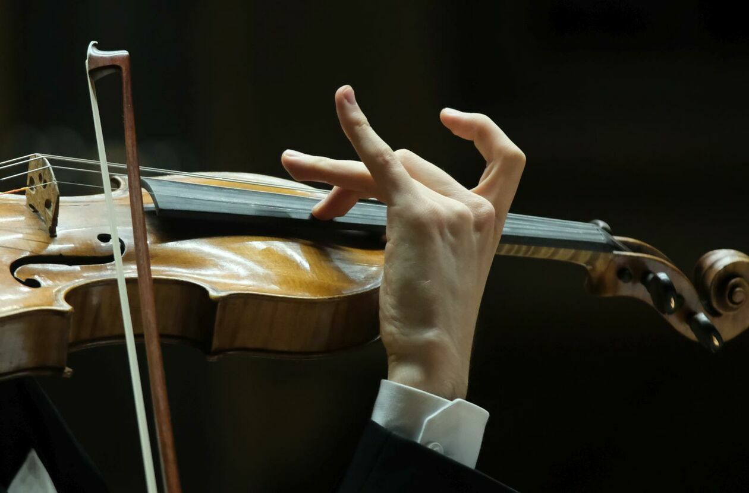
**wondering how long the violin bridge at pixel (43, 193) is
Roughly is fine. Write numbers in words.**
two inches

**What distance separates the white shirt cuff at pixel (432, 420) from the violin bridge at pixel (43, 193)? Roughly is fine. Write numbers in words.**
ten inches

